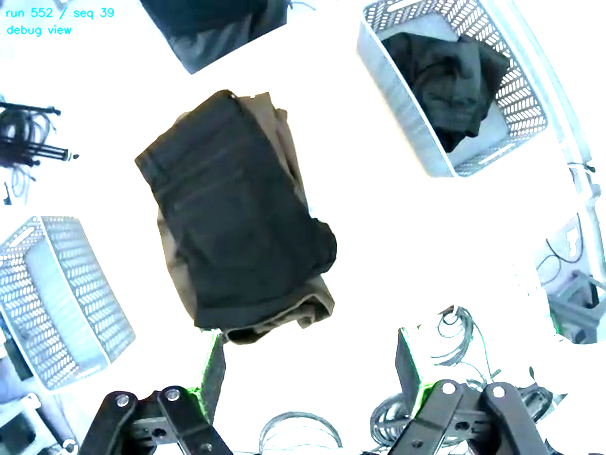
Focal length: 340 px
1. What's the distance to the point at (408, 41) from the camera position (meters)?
roughly 0.515 metres
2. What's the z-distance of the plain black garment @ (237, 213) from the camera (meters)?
roughly 0.474 metres
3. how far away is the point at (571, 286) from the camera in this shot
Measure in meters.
roughly 1.452 metres
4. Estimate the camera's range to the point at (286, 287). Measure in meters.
roughly 0.494 metres
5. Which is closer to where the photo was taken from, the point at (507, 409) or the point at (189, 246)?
the point at (507, 409)
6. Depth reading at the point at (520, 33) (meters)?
roughly 1.365 metres
